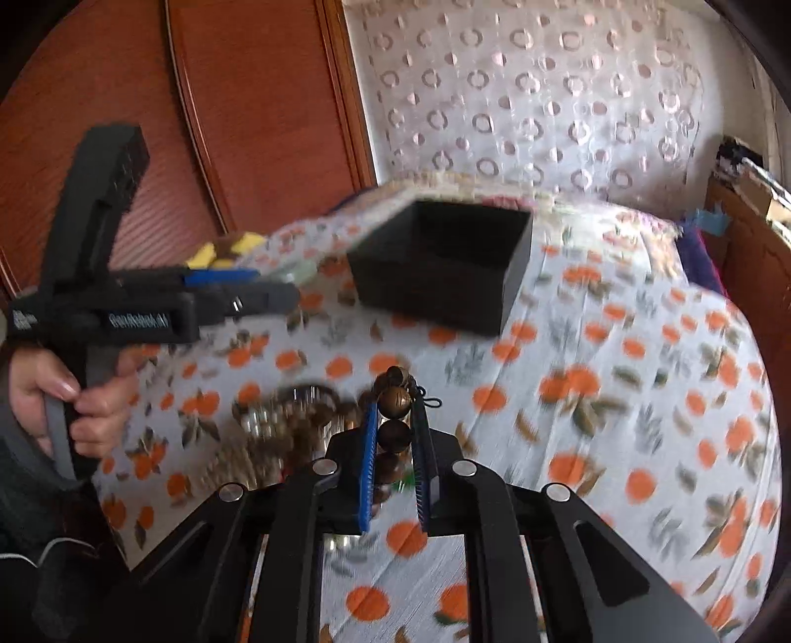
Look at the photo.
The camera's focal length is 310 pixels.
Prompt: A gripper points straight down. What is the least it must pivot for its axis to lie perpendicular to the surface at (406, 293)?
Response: 88 deg.

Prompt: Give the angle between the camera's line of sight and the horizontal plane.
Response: 41 deg.

